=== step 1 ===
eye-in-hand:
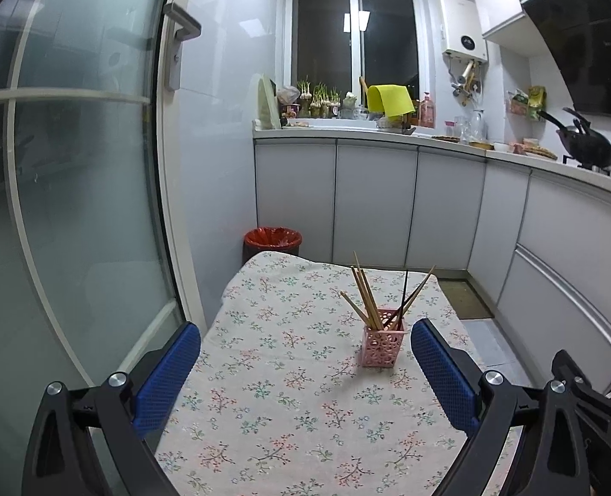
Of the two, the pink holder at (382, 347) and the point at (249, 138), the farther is the point at (249, 138).
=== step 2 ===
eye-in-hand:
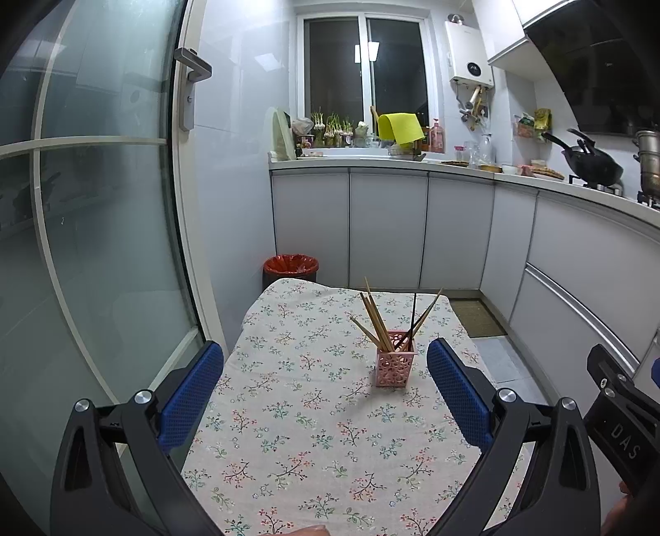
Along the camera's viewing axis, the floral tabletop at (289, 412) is 42cm out.
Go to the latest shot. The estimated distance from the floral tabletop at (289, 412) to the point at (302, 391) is 6cm.
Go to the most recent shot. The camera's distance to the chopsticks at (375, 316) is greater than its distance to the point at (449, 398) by 32cm.
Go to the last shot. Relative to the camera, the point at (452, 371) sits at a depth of 9cm.
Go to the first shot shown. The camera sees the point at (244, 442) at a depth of 31cm.
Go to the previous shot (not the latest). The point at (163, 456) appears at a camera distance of 26cm.
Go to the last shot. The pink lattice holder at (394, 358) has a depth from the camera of 45cm.
